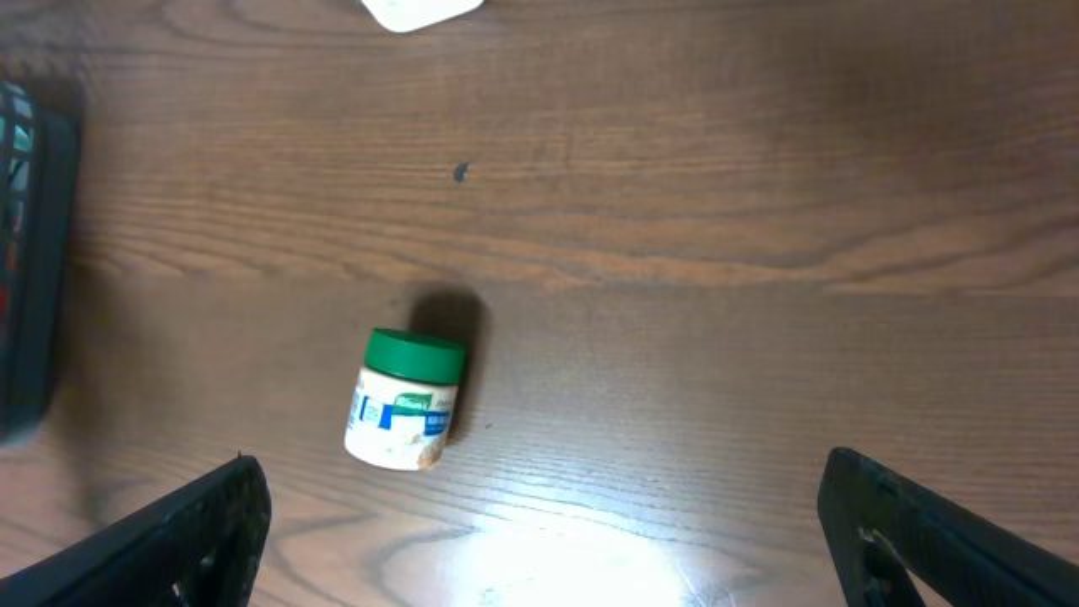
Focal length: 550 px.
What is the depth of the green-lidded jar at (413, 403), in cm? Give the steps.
True size ~ 6.3 cm
Edge pixels: (356, 389), (451, 413)
Size in pixels = sqrt((451 - 356)**2 + (413 - 389)**2) = 98 px
Depth = focal length * true size / size in pixels = 550 * 6.3 / 98 = 35.4 cm
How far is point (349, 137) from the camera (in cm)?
44.8
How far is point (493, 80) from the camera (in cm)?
41.6
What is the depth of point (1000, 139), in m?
0.32
